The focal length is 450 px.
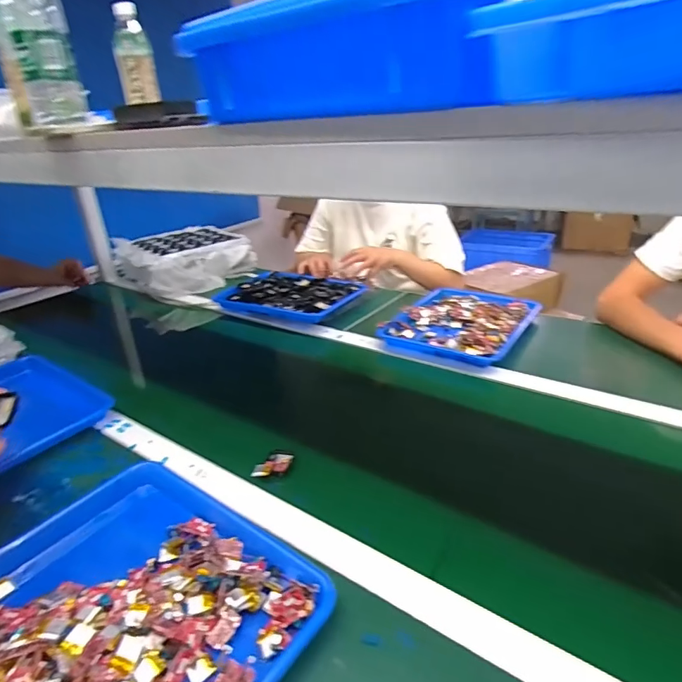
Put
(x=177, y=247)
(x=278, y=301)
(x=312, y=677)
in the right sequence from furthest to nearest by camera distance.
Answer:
(x=177, y=247), (x=278, y=301), (x=312, y=677)

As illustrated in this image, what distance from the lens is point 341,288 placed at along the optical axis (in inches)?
41.99

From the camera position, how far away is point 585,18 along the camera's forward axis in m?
0.20

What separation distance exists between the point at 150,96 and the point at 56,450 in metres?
0.63

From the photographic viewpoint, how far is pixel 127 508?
1.873 ft

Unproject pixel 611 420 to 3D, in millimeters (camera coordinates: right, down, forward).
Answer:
(644, 188, 1079)

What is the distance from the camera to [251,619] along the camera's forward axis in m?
0.42

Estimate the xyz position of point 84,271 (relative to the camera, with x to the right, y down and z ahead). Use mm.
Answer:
(-730, -199, 1288)

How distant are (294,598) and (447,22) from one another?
44.8 centimetres

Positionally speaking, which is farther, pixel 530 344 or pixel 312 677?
pixel 530 344

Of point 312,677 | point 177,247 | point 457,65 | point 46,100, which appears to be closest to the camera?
point 457,65

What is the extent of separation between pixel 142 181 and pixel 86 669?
17.60 inches

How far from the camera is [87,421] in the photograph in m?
0.70

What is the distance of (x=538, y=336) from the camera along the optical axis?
2.864 feet

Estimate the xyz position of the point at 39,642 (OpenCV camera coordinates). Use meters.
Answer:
(-0.246, 0.245, 0.372)

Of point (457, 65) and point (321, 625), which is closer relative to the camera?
point (457, 65)

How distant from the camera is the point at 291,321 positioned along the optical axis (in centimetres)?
99.8

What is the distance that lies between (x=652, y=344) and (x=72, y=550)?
0.93 meters

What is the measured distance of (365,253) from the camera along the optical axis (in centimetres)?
113.5

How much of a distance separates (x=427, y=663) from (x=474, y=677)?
0.126ft

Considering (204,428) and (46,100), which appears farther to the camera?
(204,428)

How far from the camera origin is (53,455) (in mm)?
650

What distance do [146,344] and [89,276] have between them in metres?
0.29
